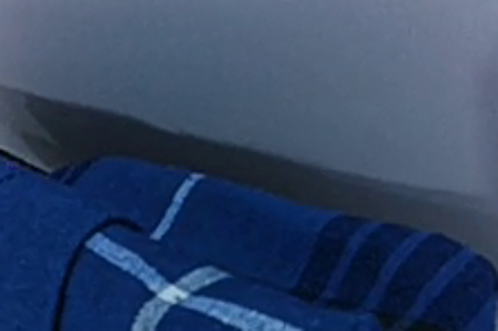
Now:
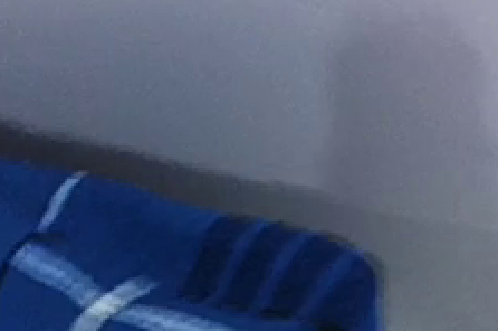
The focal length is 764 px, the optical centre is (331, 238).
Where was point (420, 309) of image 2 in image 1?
out of view
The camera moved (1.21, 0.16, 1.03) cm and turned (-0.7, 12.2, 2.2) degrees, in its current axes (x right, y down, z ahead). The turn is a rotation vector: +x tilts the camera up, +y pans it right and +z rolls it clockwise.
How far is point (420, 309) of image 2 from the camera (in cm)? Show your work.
Match in image 1: out of view, so can't triangulate
Depth by eye: about 28.6 cm
